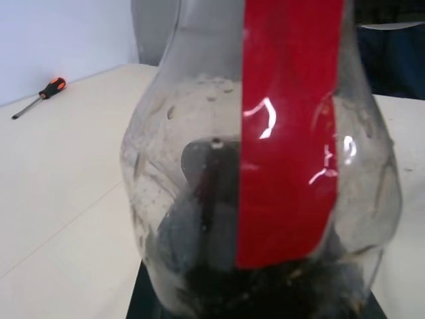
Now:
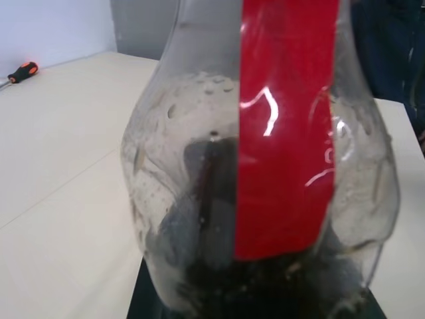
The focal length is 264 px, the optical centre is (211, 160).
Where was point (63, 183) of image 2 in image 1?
[94, 200]
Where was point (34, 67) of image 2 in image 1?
[62, 82]
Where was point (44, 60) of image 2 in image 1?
[71, 74]
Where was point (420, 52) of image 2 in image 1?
out of view
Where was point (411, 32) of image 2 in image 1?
out of view
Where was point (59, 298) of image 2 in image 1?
out of view
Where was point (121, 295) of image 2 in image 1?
out of view
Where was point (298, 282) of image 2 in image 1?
on the gripper
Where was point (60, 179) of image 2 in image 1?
[91, 196]
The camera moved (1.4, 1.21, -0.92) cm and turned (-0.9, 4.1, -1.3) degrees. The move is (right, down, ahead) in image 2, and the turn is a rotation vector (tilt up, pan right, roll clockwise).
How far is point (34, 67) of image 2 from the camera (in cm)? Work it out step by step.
In image 1: (62, 82)
Lens distortion: small
Without the rotation = (62, 82) rotated by (0.9, -4.1, 1.3) degrees = (37, 70)
Parallax in x = 37 - 34 = 3 px, too small to triangulate
Depth ~ 57.8 cm
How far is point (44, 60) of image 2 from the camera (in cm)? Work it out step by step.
In image 1: (71, 74)
Lens distortion: small
Without the rotation = (71, 74) rotated by (0.9, -4.1, 1.3) degrees = (47, 62)
Parallax in x = 47 - 44 = 3 px, too small to triangulate
Depth ~ 62.7 cm
